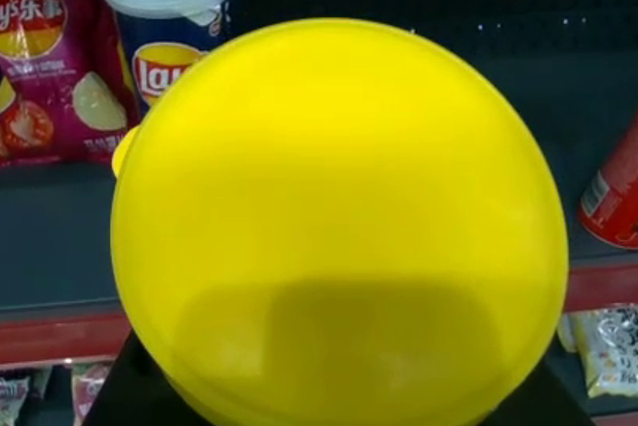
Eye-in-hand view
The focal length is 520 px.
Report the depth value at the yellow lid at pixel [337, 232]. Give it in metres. 0.07
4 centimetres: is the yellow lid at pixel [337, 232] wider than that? Yes
